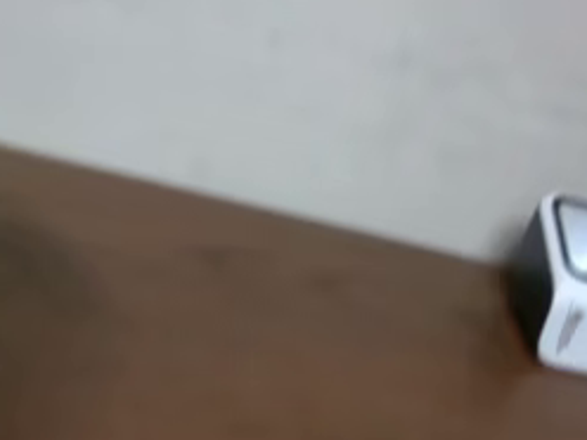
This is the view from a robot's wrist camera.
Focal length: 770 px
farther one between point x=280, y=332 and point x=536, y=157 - Point x=536, y=157
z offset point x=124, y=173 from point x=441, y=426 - 0.19 m
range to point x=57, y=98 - 0.61 m
